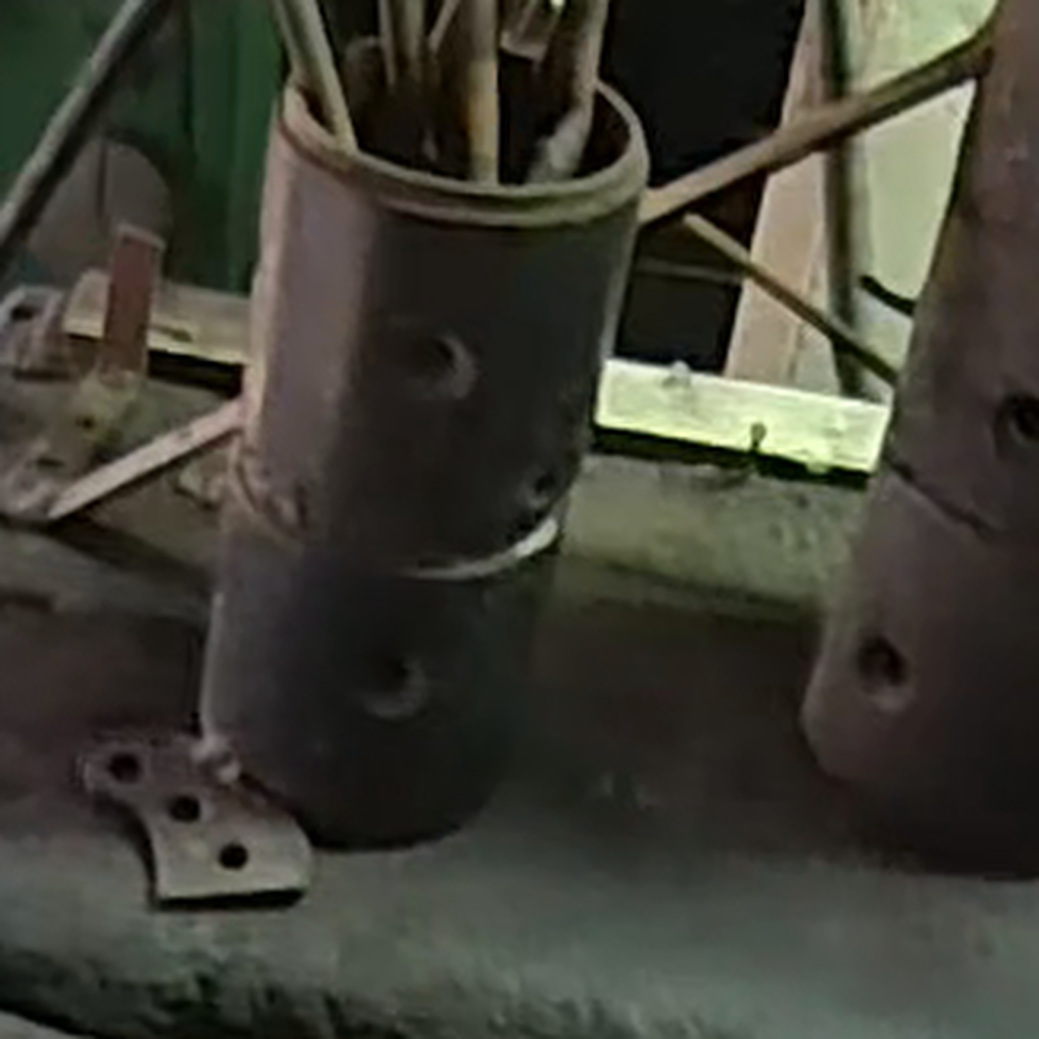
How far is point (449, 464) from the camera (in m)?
0.49
